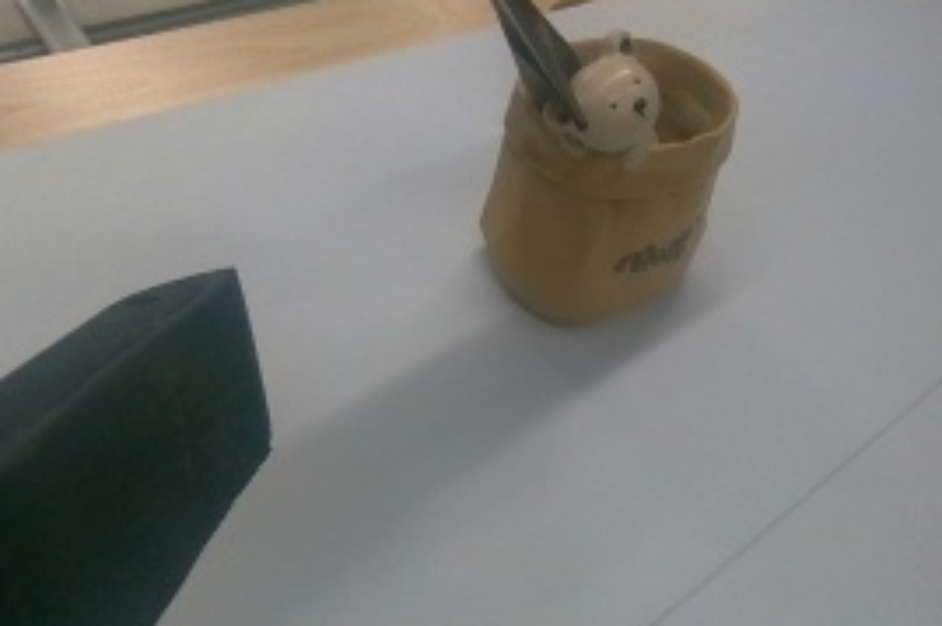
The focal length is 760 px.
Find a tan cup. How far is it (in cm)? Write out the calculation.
Location: (590, 222)
Endpoints: (500, 155), (707, 207)
Size in the image = sqrt((707 - 500)**2 + (207 - 155)**2) = 213 px
Actual size ~ 7.5 cm
Depth = focal length * actual size / size in the image = 760 * 7.5 / 213 = 26.8 cm
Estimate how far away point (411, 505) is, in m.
0.231
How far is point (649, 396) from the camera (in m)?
0.273
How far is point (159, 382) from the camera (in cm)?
6.9
